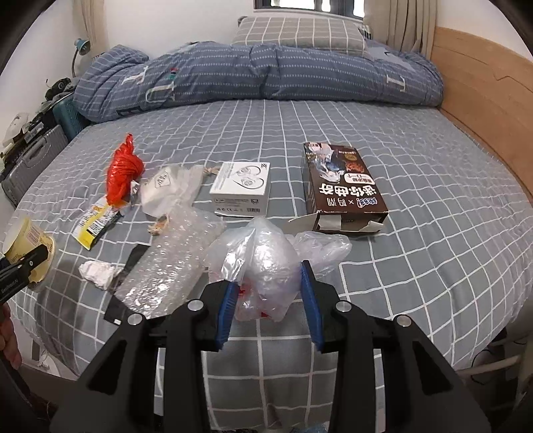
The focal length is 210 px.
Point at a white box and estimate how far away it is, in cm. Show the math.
Position in the image: (242, 190)
Endpoints: (210, 187), (269, 190)
Apparent span = sqrt((269 - 210)^2 + (190 - 187)^2) = 59 px
Real span: about 7.5 cm
Depth = focal length * real span / apparent span = 210 * 7.5 / 59 = 26.7 cm
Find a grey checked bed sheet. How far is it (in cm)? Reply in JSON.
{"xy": [416, 233], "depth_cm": 24.7}
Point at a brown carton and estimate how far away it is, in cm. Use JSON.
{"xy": [343, 190], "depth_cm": 24.0}
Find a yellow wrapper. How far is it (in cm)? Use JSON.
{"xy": [95, 225], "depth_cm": 24.4}
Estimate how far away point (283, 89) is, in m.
0.644
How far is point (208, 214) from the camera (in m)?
0.229
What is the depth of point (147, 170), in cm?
36.2
